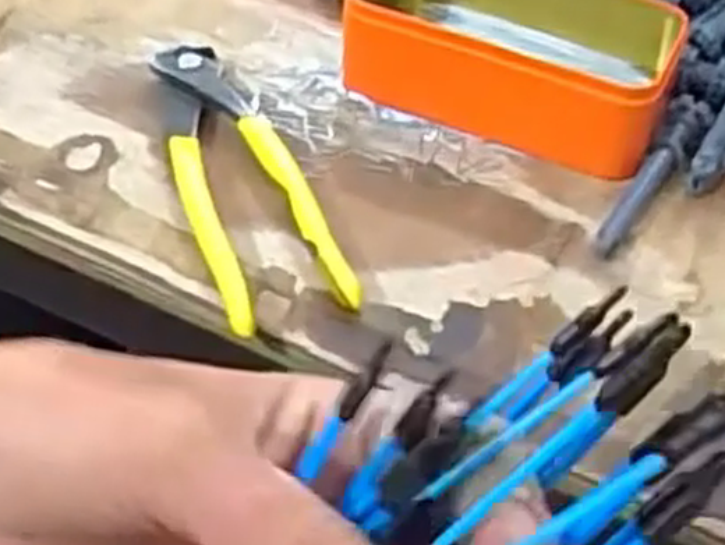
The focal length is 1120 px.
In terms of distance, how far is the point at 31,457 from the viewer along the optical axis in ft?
0.748

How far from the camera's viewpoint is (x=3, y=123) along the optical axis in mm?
484

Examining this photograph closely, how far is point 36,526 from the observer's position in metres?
0.236

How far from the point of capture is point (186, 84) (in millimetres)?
498

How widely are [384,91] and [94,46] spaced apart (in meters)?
0.139

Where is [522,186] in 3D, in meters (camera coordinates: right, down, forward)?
(0.069, -0.037, 0.474)

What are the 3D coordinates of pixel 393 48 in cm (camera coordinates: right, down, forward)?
(1.4, -9.8, 48.1)

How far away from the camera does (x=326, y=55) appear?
523mm

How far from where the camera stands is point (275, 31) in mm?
532

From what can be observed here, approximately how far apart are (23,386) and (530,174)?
28.9cm

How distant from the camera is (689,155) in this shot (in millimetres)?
474

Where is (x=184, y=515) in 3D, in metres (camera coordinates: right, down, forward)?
(-0.033, 0.045, 0.218)

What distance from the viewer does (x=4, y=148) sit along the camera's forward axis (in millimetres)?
474

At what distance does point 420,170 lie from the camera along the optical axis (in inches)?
18.83

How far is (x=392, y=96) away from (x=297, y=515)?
1.012 feet
